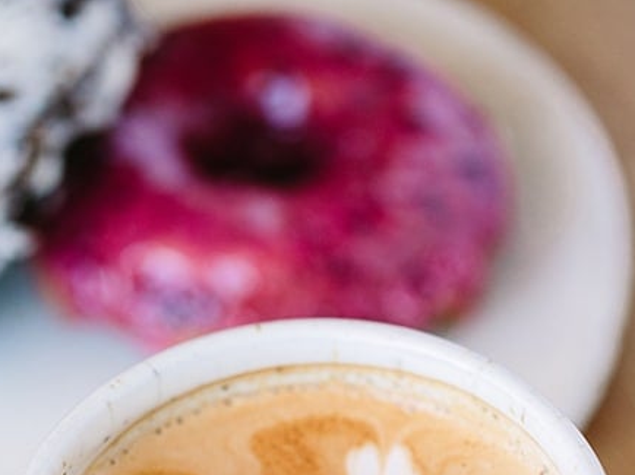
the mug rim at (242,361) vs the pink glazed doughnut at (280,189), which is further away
The pink glazed doughnut
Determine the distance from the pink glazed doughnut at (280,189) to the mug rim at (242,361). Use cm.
About 13.6 cm
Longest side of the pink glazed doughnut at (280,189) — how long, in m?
About 0.091 m
